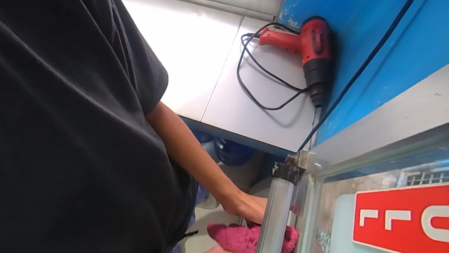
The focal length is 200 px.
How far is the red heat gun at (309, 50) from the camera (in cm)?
56.2
